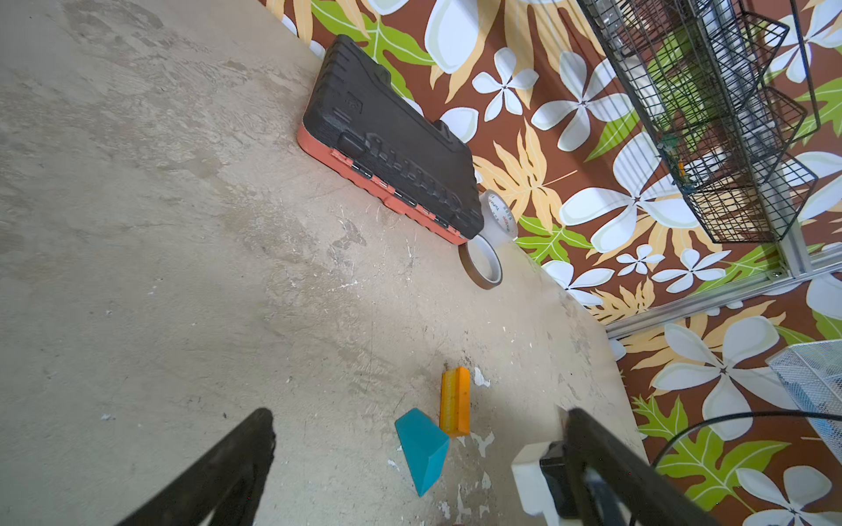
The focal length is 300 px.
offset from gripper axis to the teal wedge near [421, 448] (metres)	right 0.004; down 0.150
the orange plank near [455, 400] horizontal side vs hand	right
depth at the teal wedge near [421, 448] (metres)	0.242
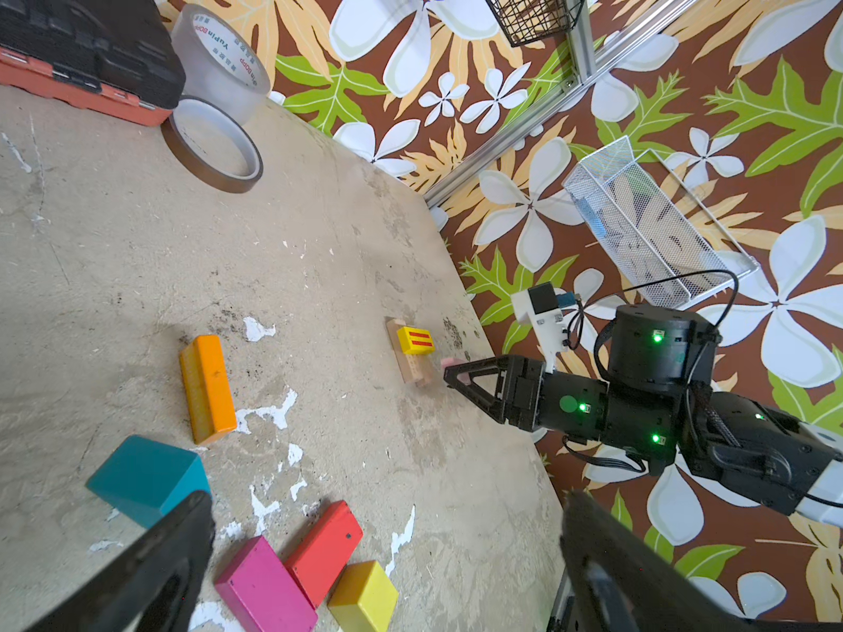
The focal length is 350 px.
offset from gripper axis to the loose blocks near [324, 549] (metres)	left 0.040; down 0.153
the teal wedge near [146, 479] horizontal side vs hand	left
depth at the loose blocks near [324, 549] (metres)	0.238
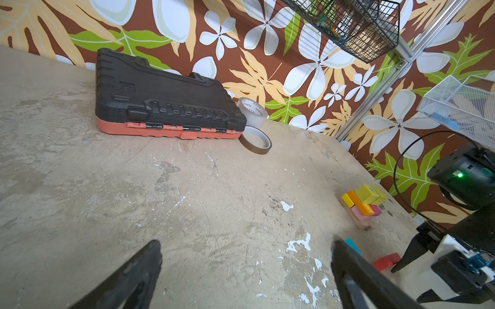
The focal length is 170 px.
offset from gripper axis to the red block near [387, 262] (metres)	right 0.273; down 0.238
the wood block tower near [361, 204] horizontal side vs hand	right
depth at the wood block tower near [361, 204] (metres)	0.387
